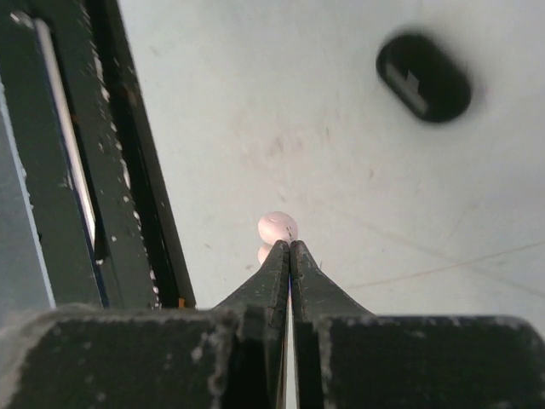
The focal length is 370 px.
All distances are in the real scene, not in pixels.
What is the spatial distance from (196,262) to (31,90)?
0.235 m

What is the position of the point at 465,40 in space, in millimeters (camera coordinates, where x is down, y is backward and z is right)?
(-105, -227, 123)

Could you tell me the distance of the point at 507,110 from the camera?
221mm

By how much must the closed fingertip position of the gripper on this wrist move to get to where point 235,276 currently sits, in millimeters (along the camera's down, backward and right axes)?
(40, -147, -36)

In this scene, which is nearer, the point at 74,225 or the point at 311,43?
the point at 311,43

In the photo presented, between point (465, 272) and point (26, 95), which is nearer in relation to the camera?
point (465, 272)

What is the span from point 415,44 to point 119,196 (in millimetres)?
265

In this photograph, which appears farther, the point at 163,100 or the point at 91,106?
the point at 91,106

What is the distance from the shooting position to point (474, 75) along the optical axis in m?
0.226

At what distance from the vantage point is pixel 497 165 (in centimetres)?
22.4

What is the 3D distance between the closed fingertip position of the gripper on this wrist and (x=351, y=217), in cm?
12.2

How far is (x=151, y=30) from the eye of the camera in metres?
0.312

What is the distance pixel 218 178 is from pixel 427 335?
0.893 feet

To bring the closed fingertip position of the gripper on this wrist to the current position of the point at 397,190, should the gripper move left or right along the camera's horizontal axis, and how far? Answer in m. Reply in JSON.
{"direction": "right", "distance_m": 0.079}

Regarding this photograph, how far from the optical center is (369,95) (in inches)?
9.86

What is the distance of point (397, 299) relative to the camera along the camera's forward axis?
25.1 cm

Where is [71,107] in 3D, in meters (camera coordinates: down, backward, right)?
(-0.089, -0.346, -0.185)

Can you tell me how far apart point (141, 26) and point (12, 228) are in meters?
0.240

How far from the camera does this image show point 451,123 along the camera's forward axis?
0.763 feet

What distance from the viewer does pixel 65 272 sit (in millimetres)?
354

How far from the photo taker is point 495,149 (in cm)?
22.4

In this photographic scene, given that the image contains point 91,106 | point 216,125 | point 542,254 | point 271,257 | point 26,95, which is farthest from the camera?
point 26,95

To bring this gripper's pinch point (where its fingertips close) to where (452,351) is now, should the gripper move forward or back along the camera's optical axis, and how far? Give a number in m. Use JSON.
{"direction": "back", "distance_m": 0.118}

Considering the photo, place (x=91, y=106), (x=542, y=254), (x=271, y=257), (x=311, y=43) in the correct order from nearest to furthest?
(x=271, y=257) < (x=542, y=254) < (x=311, y=43) < (x=91, y=106)

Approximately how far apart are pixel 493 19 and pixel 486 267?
0.157 meters

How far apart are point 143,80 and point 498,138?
0.909 feet

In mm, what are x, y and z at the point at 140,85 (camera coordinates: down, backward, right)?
(-102, -319, -112)
